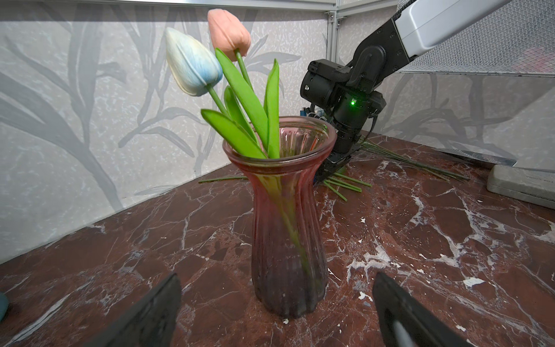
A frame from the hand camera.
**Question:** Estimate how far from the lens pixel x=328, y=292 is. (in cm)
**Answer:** approximately 27.2 cm

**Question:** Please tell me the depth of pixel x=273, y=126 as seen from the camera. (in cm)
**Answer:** approximately 19.6 cm

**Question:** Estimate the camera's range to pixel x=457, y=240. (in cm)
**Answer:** approximately 32.1 cm

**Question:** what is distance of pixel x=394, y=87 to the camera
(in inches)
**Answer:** approximately 26.2 in

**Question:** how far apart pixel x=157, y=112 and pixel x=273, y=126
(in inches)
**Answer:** approximately 16.4 in

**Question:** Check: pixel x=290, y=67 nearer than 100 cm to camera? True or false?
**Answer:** true

